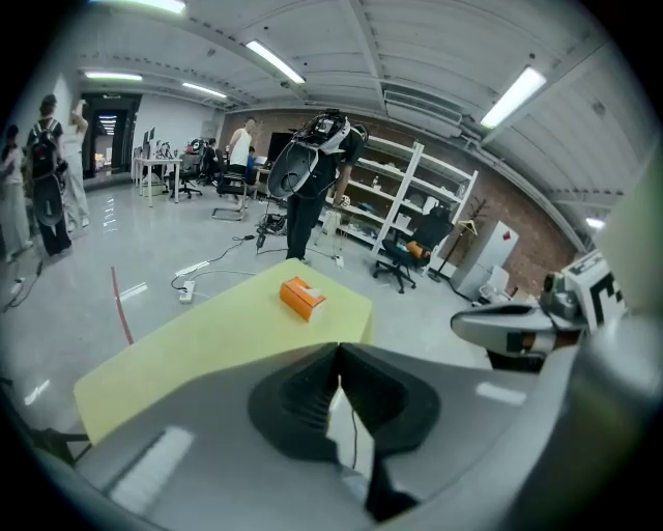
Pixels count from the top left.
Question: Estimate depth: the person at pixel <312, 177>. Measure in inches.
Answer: ~43.1 in

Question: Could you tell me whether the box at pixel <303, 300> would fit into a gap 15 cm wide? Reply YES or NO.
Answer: YES

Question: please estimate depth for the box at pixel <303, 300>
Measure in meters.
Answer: ~0.503 m

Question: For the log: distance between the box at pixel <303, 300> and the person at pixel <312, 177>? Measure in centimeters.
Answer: ~98.7 cm

